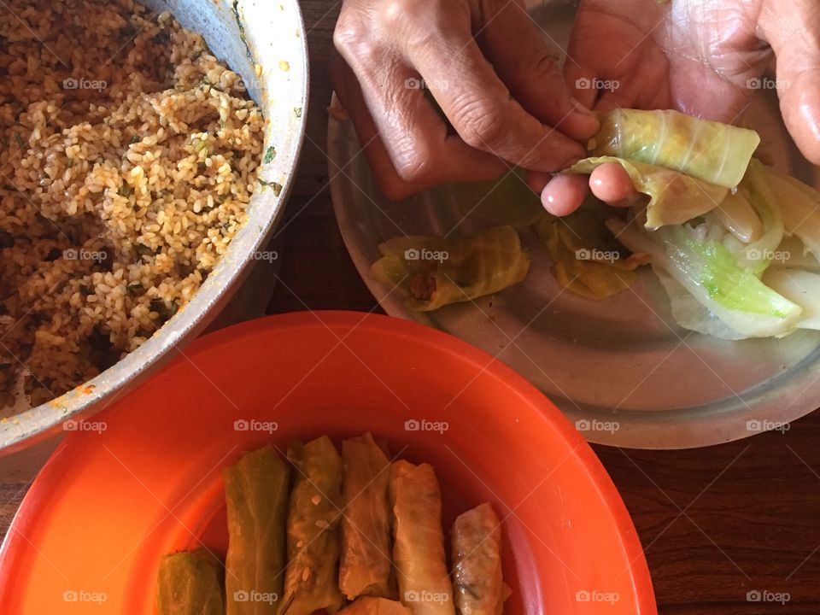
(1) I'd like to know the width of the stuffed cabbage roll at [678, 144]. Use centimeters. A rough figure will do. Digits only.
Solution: 2
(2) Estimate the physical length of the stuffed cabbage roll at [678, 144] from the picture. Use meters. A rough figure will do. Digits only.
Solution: 0.06
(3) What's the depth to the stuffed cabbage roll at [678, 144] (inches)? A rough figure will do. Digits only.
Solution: 14
